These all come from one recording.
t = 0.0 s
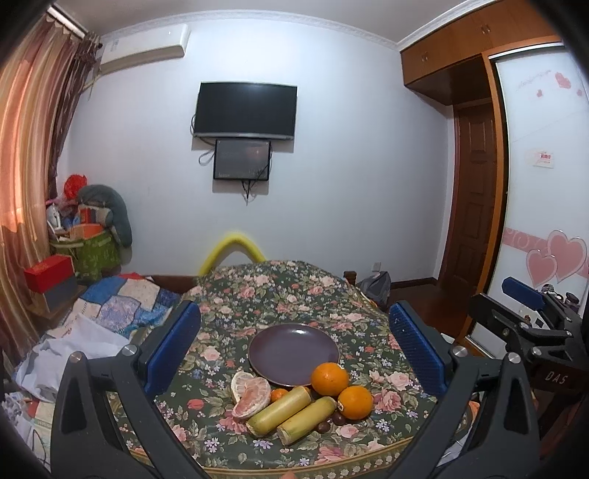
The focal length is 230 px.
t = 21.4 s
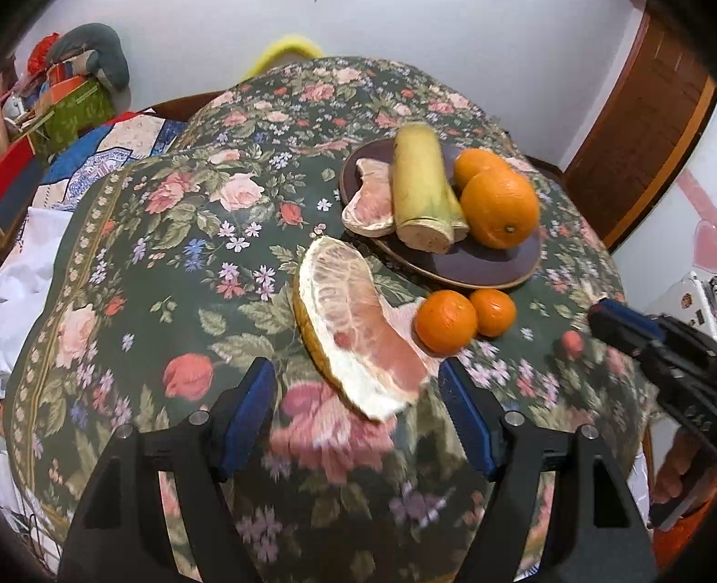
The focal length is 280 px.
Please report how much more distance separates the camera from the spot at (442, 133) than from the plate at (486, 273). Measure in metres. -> 0.21 m
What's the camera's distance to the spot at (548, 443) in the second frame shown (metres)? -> 0.06 m
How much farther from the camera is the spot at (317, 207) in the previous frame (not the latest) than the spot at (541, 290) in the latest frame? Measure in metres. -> 1.54 m
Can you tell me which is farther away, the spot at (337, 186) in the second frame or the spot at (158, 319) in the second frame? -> the spot at (337, 186) in the second frame
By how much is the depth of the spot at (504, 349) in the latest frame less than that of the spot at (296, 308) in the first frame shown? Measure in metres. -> 0.57 m
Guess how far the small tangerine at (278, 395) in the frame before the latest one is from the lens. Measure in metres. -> 0.31 m
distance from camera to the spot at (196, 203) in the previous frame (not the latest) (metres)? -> 1.54 m
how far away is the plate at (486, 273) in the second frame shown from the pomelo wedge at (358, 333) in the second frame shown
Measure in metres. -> 0.12 m
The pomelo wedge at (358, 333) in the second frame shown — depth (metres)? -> 0.14 m
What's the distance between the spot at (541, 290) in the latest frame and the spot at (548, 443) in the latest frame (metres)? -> 0.18 m
